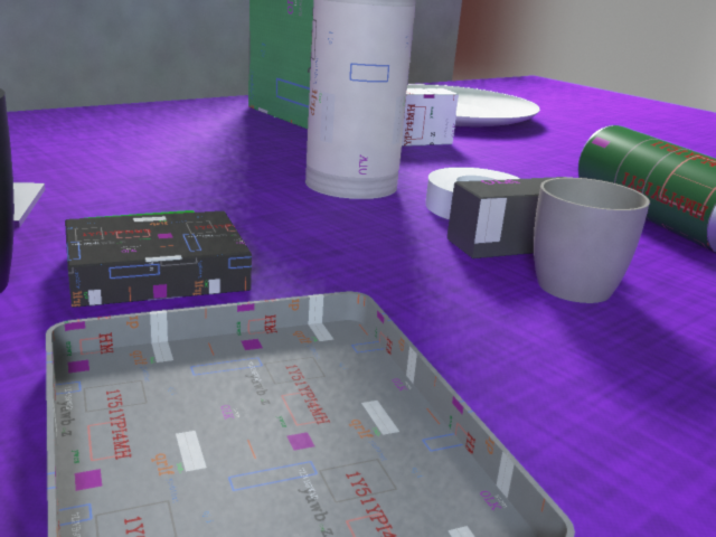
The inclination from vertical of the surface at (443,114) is 0°.
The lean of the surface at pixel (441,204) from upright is 0°.
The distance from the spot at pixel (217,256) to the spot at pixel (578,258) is 174 millimetres.
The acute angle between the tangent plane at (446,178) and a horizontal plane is 0°.
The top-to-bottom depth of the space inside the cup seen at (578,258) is 47 millimetres.
